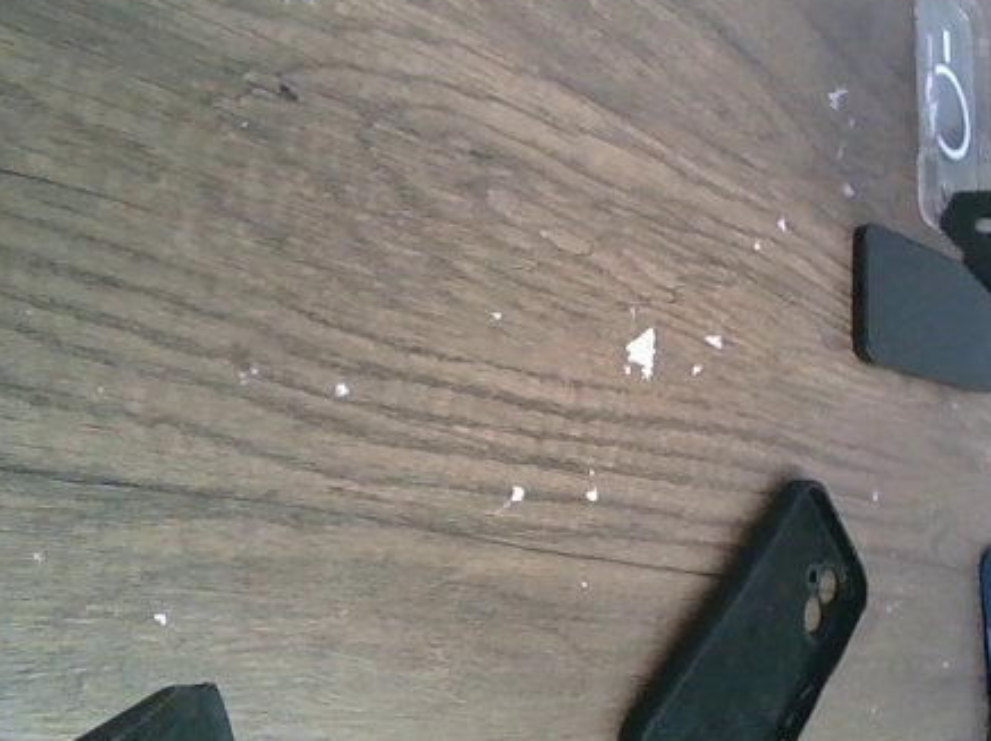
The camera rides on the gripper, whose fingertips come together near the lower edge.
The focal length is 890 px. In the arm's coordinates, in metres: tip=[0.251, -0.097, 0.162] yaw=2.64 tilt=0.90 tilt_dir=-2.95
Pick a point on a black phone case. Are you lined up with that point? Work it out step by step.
Black phone case: at (738, 685)
Spot straight below the gripper: (149, 602)
Offset right in the image ≈ 0.219 m
Offset up in the image ≈ -0.053 m
Image right, in the arm's axes = (cos(yaw), sin(yaw)) = (cos(2.64), sin(2.64)) = (-0.877, 0.481)
Image up, in the arm's axes = (-sin(yaw), cos(yaw)) = (-0.481, -0.877)
Move = offset right * image right + offset up * image up = 0.219 * (-0.877, 0.481) + (-0.053) * (-0.481, -0.877) = (-0.167, 0.152) m
Goal = tip + move = (0.251, -0.097) + (-0.167, 0.152) = (0.084, 0.055) m
Distance to move = sqrt((-0.167)^2 + 0.152^2) = 0.226 m
Lined up (within 0.02 m)? 0.226 >= 0.02, so no
